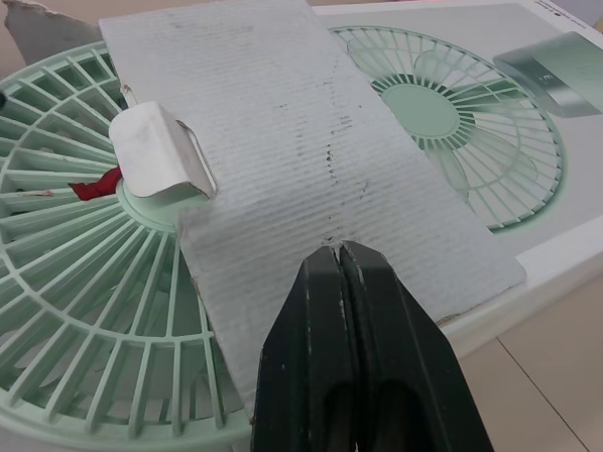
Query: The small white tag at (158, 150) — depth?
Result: 10.4 centimeters
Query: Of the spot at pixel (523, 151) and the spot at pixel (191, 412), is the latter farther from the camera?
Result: No
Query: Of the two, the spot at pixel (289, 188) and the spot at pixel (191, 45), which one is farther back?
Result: The spot at pixel (191, 45)
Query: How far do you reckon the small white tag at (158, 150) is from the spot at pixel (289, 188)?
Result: 3.7 centimeters
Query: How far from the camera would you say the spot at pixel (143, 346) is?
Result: 10.3 centimeters
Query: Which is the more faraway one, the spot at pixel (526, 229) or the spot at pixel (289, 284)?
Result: The spot at pixel (526, 229)
